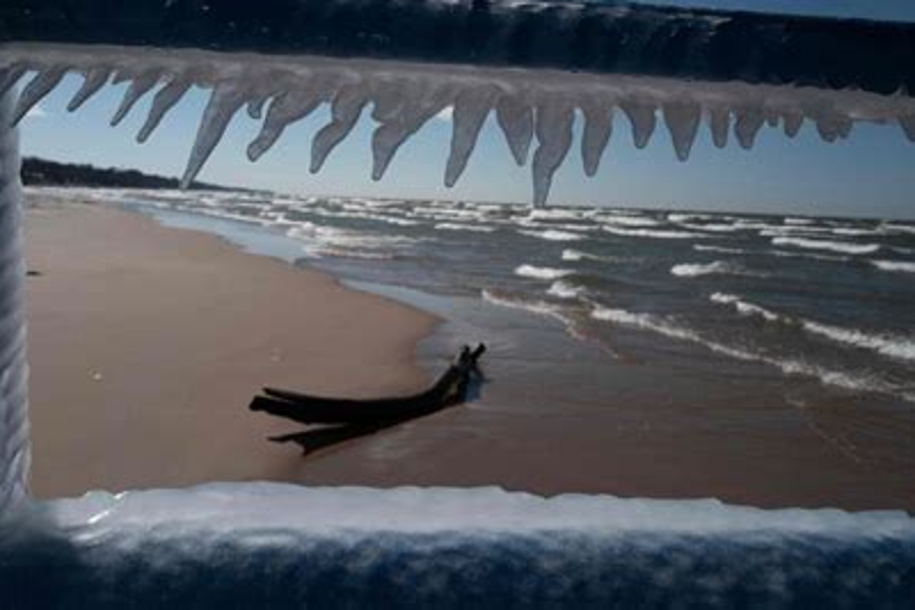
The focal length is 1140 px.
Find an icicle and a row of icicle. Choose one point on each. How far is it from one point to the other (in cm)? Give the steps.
Icicle: pixel (550, 147), depth: about 105.2 cm
Row of icicle: pixel (419, 110), depth: about 104.7 cm
Difference in the image plane: about 12.4 cm
Depth difference = 105.2 - 104.7 = 0.5 cm
Total distance = sqrt(difference in the image plane^2 + depth difference^2) = sqrt(12.4^2 + 0.5^2) = 12.4 cm
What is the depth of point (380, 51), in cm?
103.0
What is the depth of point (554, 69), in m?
1.033
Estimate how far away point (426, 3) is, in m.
1.032
